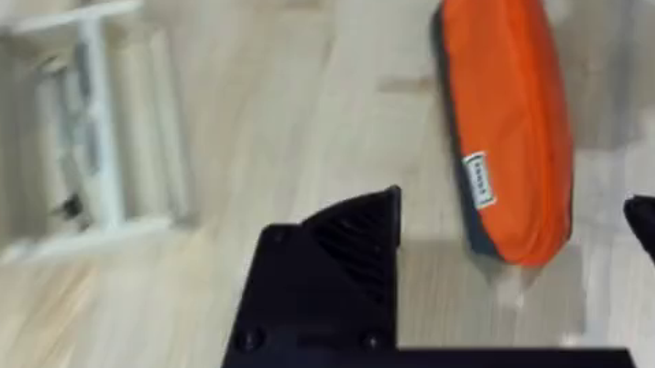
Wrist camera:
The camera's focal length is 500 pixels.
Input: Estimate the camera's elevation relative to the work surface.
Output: approx. 0.387 meters
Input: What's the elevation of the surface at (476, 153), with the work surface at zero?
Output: approx. 0.049 meters
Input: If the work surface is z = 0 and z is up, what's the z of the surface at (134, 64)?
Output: approx. 0.016 meters
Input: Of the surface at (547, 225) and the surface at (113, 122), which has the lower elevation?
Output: the surface at (113, 122)
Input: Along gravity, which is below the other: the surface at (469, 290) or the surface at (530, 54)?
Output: the surface at (469, 290)
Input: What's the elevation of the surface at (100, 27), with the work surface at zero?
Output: approx. 0.042 meters
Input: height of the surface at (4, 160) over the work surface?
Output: approx. 0.050 meters
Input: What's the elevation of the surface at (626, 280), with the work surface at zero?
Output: approx. 0.000 meters
